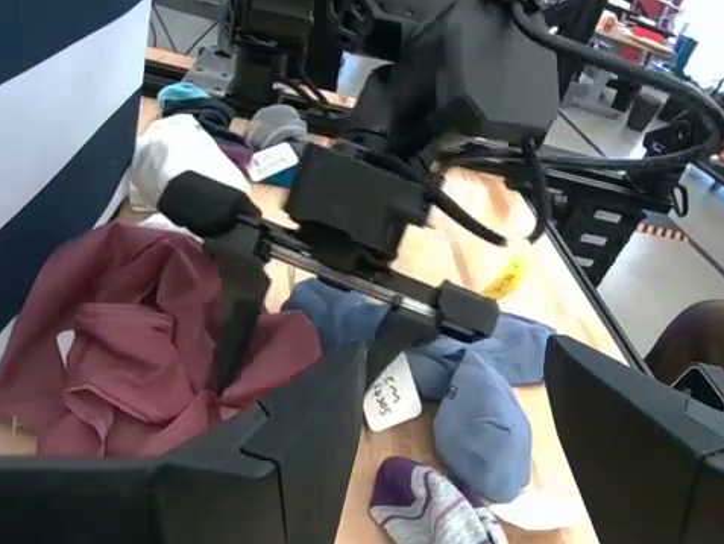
Depth check: is pixel column 516, row 433 in front of pixel column 134, row 111 from the camera's point of view?
yes
How far does pixel column 723, row 193 lie from the point of view of this shot?
The distance from the camera to pixel column 723, row 193 is 3.443m.
Guess how far pixel column 657, row 333 is from the lens.
The camera is separated from pixel column 657, row 333 by 1.820m.
